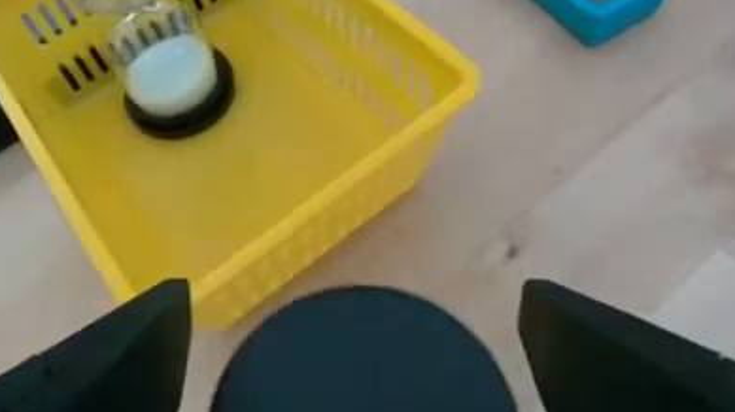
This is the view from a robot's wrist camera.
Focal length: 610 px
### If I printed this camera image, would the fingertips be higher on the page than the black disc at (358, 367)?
Yes.

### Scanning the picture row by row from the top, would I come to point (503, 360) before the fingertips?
No.

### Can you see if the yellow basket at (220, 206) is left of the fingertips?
yes

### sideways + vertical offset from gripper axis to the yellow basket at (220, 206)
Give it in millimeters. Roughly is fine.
It's 38 mm left and 23 mm down in the gripper's frame.

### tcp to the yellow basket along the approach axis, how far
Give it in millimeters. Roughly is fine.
About 104 mm, forward only.

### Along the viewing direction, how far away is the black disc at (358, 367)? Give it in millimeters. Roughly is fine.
Somewhere near 85 mm.

